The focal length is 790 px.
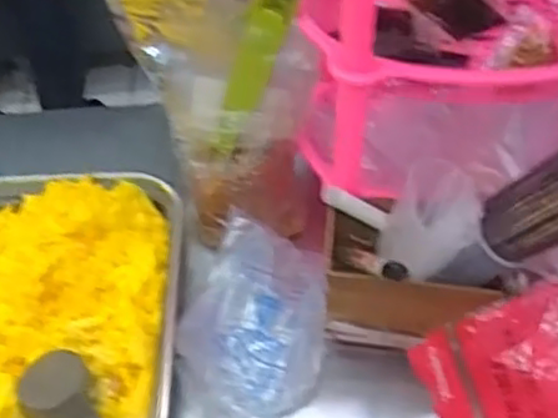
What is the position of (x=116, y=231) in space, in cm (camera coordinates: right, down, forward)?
(-13.9, 1.9, 66.8)

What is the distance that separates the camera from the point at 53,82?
188.8 centimetres

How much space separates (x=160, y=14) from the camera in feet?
2.12

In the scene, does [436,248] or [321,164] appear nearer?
[436,248]

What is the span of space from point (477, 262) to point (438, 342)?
0.212ft

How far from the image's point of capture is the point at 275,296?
657 mm

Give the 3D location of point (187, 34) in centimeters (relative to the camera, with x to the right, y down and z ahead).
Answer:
(-7.6, -14.6, 65.4)

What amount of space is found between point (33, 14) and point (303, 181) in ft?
4.11

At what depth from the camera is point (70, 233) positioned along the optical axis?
644mm

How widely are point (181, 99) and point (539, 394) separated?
0.37 metres

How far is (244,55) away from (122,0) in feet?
0.36

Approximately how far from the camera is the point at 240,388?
24.12 inches

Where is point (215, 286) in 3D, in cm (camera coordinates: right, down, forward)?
(-5.2, 6.3, 64.2)

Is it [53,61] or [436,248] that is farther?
[53,61]

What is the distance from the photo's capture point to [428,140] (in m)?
0.74

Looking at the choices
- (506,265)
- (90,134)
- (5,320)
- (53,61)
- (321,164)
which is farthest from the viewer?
(53,61)

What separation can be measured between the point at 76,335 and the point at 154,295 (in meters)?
0.07

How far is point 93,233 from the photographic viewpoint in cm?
65.4

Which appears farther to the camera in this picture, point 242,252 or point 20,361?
point 242,252

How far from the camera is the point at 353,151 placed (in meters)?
0.64

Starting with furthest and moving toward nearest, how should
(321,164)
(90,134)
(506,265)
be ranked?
(90,134), (321,164), (506,265)

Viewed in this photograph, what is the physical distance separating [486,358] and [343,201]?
0.16 metres

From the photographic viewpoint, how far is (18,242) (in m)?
0.66
